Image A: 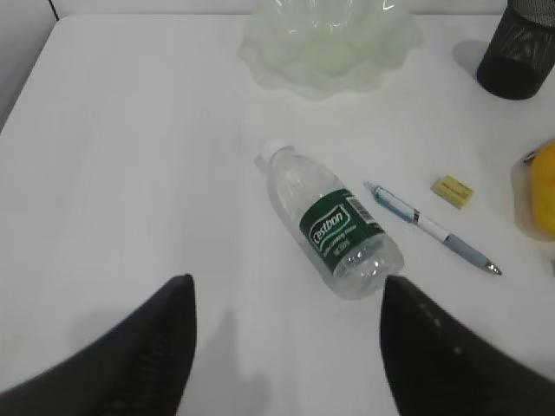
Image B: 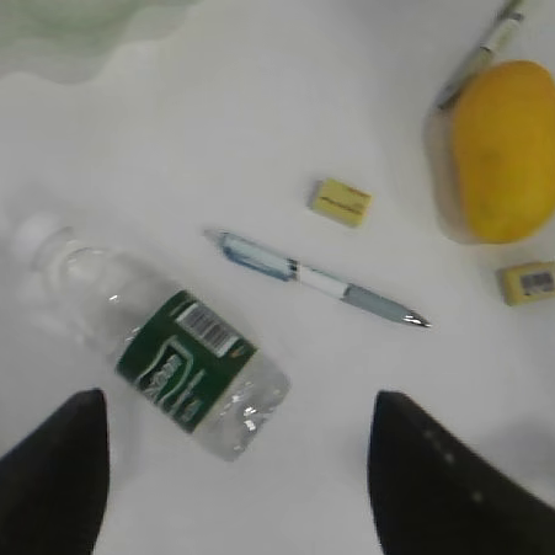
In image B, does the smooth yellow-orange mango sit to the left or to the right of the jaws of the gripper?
right

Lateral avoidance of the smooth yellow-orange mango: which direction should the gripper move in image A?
left

